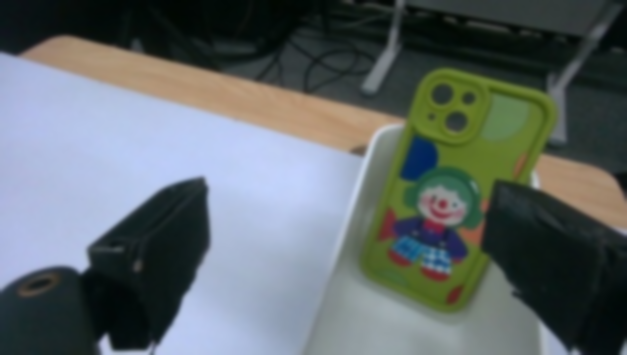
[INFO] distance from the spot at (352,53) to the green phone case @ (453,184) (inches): 61.6
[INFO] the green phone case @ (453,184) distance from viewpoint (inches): 7.9
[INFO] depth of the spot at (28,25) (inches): 41.3
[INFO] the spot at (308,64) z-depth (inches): 62.1
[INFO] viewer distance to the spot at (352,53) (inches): 64.2
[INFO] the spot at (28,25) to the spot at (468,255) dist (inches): 56.6
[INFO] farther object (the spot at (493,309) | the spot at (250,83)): spot at (250,83)
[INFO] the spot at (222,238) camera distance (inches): 10.4
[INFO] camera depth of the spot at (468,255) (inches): 8.1
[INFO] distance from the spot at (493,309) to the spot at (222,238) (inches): 7.9
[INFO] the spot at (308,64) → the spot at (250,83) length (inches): 48.0
